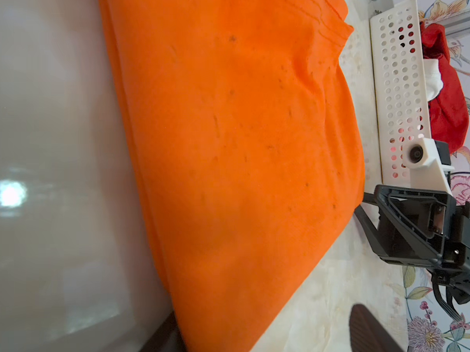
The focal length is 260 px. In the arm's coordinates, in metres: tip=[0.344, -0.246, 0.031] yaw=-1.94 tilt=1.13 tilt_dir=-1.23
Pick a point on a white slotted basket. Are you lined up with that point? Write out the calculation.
White slotted basket: at (404, 124)
Spot straight below the gripper: (244, 314)
Gap right in the image ≈ 0.399 m
Gap up in the image ≈ 0.183 m
Image right, in the arm's axes = (cos(yaw), sin(yaw)) = (cos(-1.94), sin(-1.94)) = (-0.361, -0.933)
Image up, in the arm's axes = (-sin(yaw), cos(yaw)) = (0.933, -0.361)
Move = gap right * image right + gap up * image up = 0.399 * (-0.361, -0.933) + 0.183 * (0.933, -0.361) = (0.027, -0.438) m
Goal = tip + move = (0.344, -0.246) + (0.027, -0.438) = (0.371, -0.684) m
Length of the move = sqrt(0.027^2 + (-0.438)^2) = 0.439 m
Lined up (within 0.02 m)? 0.439 >= 0.02, so no
